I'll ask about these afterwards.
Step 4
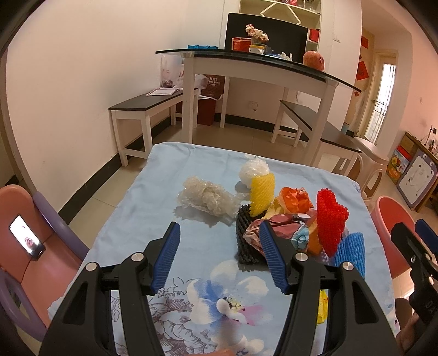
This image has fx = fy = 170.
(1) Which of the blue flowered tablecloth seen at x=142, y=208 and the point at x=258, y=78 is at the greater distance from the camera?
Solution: point at x=258, y=78
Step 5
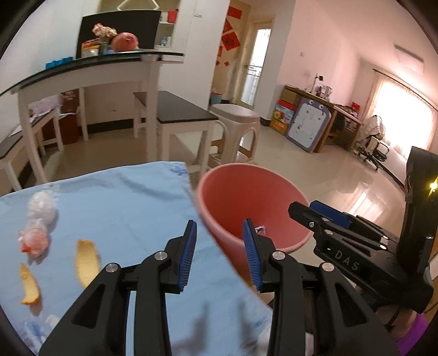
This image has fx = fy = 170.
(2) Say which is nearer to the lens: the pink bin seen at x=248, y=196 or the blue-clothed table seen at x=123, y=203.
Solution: blue-clothed table
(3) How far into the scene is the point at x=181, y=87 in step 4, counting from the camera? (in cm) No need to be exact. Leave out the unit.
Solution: 137
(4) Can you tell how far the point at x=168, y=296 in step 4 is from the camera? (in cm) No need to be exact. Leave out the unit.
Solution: 16
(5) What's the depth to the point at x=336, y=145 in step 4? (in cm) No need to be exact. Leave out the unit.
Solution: 70
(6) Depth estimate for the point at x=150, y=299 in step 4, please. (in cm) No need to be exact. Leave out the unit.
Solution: 15
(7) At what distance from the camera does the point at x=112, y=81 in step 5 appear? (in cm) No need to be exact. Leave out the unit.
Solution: 44
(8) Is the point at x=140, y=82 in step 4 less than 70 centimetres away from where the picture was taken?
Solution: No
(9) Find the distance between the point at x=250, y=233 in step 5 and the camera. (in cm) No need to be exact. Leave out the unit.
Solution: 10
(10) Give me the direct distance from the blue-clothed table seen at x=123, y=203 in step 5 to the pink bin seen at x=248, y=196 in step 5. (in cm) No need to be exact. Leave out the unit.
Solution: 27
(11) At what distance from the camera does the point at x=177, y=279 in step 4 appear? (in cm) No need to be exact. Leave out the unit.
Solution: 17
